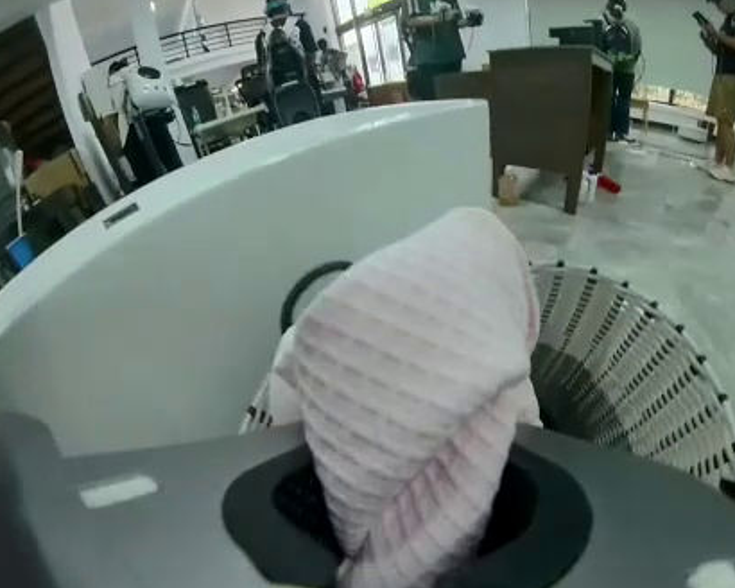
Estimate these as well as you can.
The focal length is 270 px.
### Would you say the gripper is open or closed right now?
The gripper's jaws are hidden from view, so I can't tell for sure.

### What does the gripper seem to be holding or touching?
A pale pink textured cloth.

### Depth to the spot near (551, 110), please. (Unit: millimetres) A rough figure will do.
Approximately 810 mm.

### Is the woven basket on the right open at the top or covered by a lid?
The basket is open at the top.

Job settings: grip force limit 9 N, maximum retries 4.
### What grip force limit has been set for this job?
9 N

### Point (266, 113) is less than 4000 mm from camera, true?
yes

